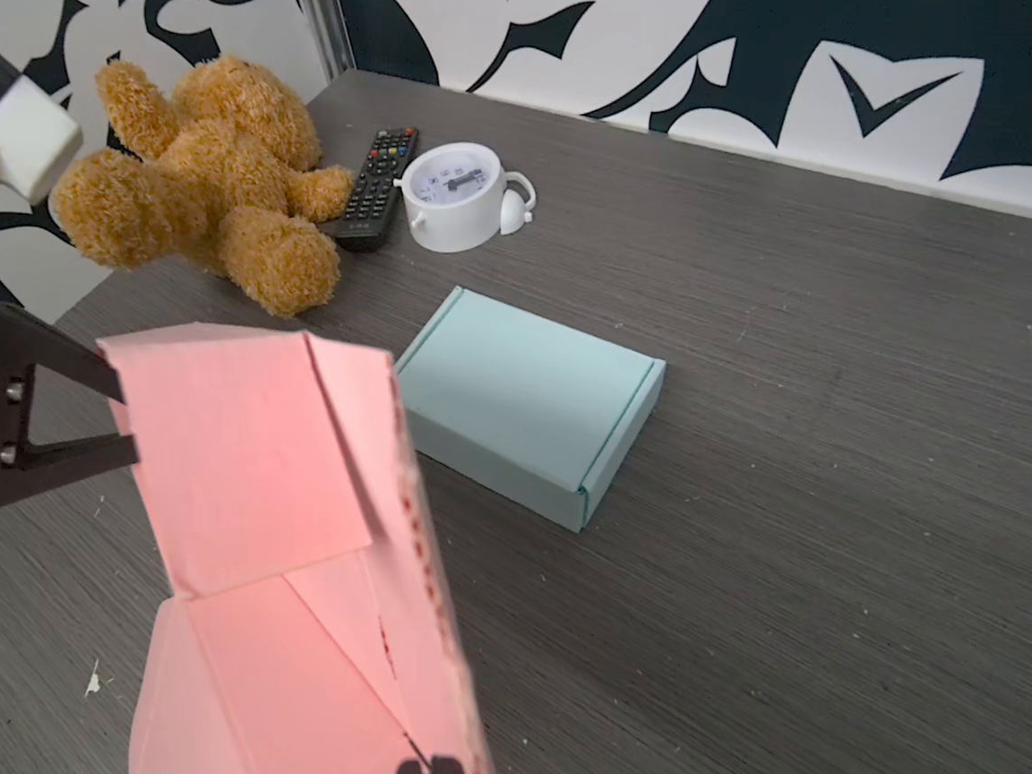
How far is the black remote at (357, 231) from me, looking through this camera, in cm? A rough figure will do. 53 centimetres
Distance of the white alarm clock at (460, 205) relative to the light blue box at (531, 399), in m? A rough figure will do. 0.20 metres
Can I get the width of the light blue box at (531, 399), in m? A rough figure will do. 0.11 metres
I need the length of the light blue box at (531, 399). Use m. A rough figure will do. 0.16 metres
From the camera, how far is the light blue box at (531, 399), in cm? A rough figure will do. 37 centimetres
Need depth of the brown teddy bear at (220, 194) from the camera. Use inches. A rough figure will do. 20 inches
